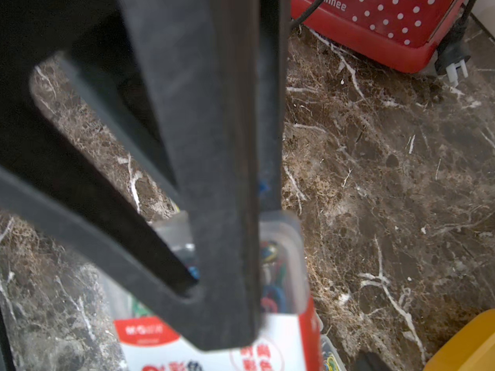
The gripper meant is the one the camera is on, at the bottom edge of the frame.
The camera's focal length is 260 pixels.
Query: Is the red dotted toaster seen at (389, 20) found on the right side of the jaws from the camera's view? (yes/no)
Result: yes
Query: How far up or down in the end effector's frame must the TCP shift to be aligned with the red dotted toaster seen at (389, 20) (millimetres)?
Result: 143 millimetres up.
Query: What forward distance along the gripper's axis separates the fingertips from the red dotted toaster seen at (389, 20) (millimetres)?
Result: Roughly 308 millimetres.
